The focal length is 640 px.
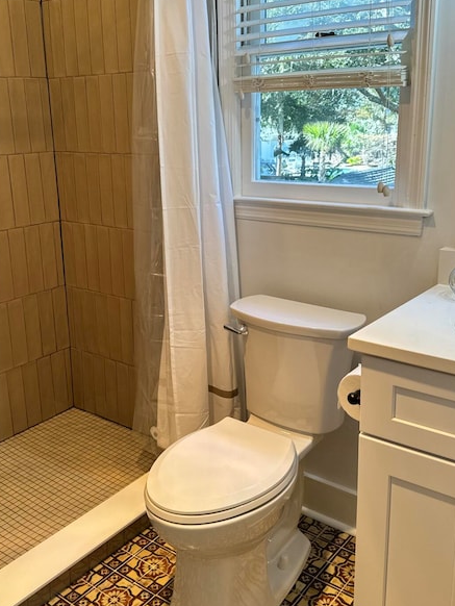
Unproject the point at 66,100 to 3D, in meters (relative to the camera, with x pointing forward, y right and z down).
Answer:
(2.65, -0.68, -0.86)

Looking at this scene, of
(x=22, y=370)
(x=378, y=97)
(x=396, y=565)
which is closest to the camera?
(x=396, y=565)

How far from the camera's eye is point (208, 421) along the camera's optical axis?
2.33 m

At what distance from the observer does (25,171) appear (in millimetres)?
2675

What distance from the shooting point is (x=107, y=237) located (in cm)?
270

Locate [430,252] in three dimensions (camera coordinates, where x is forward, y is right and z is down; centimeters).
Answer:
(190, 59, -15)

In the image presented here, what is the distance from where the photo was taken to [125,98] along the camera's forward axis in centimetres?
245

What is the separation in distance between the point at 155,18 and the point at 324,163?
707 millimetres

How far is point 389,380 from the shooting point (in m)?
1.48

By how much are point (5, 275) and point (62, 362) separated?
533mm

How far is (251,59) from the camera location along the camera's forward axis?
6.96 ft

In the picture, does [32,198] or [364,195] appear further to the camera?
[32,198]

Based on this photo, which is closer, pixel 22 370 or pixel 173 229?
pixel 173 229

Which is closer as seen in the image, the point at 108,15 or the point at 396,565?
the point at 396,565

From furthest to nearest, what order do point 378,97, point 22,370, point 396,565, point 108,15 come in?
point 22,370, point 108,15, point 378,97, point 396,565

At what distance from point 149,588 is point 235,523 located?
1.84 ft

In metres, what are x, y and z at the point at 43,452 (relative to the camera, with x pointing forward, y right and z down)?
(2.72, -0.78, 0.63)

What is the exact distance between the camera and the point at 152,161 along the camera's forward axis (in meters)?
2.11

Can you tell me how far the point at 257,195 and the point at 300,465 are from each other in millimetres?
927

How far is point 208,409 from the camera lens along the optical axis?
2.31 meters

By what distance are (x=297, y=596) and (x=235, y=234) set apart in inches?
46.6

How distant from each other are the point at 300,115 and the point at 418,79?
42 centimetres

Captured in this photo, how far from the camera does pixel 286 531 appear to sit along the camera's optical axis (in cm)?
209
